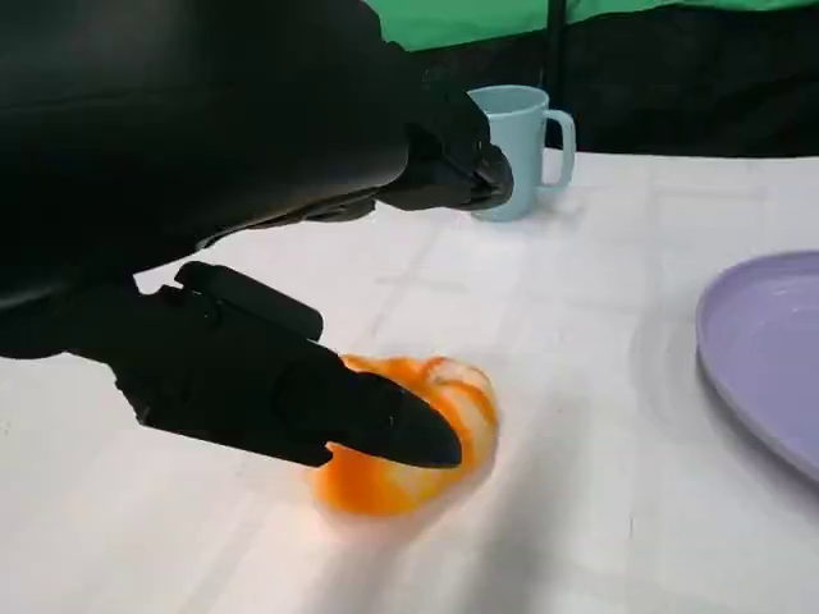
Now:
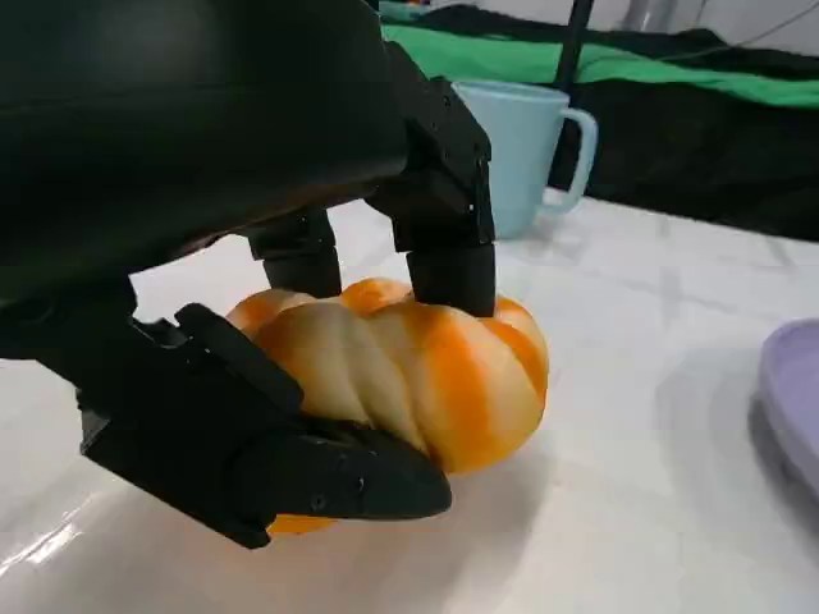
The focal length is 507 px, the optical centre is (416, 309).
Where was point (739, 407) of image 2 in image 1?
[690, 337]
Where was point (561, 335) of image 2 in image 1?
[561, 301]
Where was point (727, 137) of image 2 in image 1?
[721, 51]
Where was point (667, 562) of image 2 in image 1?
[623, 450]
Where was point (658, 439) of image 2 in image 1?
[627, 371]
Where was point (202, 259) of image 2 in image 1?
[294, 288]
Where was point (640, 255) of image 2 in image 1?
[630, 208]
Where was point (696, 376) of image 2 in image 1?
[662, 317]
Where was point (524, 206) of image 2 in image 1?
[526, 190]
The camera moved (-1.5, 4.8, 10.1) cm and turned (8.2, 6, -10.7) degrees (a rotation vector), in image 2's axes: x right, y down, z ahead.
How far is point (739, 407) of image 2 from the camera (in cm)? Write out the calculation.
In image 1: (690, 337)
Lens distortion: small
With the camera's turn undone = (690, 337) rotated by (-8.2, -6, 10.7) degrees = (615, 452)
Parallax in x = 615 − 739 = -124 px
Pixels from centre = 615 − 416 = 199 px
Depth = (focal length × move right − pixels from centre × move ahead) ÷ parallax = (507 × (-1.5) − 199 × 10.1) ÷ (-124) = (-760.5 − 2009.9) ÷ (-124) = -2770.4 ÷ (-124) = 22.3 cm
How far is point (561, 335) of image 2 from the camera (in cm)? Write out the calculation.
In image 1: (561, 301)
Lens distortion: small
With the camera's turn undone = (561, 301) rotated by (-8.2, -6, 10.7) degrees = (499, 395)
Parallax in x = 499 − 561 = -62 px
Pixels from centre = 499 − 416 = 83 px
Depth = (focal length × move right − pixels from centre × move ahead) ÷ parallax = (507 × (-1.5) − 83 × 10.1) ÷ (-62) = (-760.5 − 838.3) ÷ (-62) = -1598.8 ÷ (-62) = 25.8 cm
